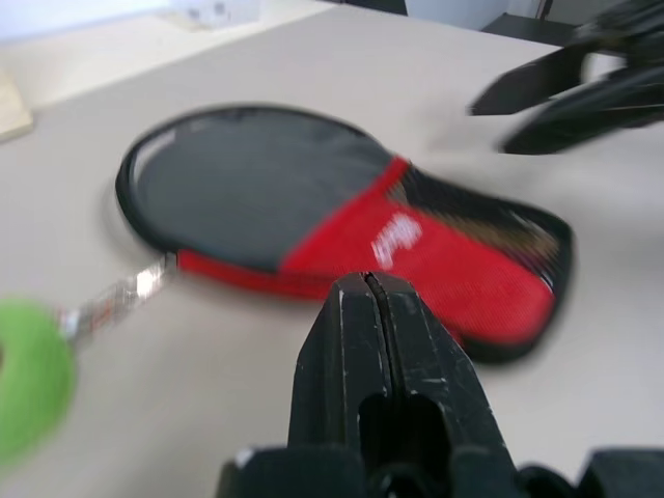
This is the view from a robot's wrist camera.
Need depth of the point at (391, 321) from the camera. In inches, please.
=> Approximately 2.8in
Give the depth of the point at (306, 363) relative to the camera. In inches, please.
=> Approximately 2.7in
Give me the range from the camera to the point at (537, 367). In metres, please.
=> Approximately 0.193m
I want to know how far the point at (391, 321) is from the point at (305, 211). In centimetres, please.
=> Approximately 17.6cm
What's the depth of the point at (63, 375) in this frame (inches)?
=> Approximately 7.0in
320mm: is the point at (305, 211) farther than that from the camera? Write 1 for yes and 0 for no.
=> 0
